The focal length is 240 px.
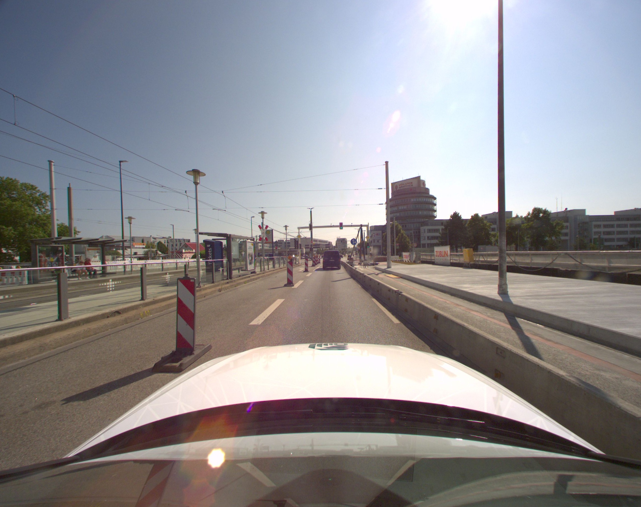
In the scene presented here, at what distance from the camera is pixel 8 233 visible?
43785 mm

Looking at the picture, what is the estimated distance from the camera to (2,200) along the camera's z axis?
151ft

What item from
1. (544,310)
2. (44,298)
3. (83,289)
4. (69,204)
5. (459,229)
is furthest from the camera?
(459,229)

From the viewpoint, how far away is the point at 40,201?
2086 inches

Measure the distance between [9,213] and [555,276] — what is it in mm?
78549

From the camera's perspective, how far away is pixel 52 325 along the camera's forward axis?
14.0 ft

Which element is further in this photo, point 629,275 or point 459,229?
point 459,229

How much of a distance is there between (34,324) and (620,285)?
50.3 ft

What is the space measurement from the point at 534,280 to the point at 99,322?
45.9 feet

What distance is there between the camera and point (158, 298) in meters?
6.97

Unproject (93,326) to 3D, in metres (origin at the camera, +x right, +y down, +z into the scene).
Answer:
(-4.53, 1.43, 4.68)

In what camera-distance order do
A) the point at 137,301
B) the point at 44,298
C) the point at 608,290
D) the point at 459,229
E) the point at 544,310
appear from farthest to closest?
the point at 459,229, the point at 44,298, the point at 608,290, the point at 137,301, the point at 544,310

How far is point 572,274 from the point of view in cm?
1063

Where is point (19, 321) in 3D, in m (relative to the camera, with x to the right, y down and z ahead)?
(-5.77, 1.30, 4.53)

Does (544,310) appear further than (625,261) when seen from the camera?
No

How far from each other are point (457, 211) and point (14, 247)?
115m

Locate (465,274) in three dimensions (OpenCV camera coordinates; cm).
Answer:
(781, 122, 1337)

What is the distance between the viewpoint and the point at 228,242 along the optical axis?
12375mm

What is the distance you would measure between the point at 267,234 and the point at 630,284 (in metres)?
21.4

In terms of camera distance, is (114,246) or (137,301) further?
(114,246)

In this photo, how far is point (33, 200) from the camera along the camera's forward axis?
50.0m

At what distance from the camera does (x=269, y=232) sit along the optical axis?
2255cm

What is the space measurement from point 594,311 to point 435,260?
20.5 metres
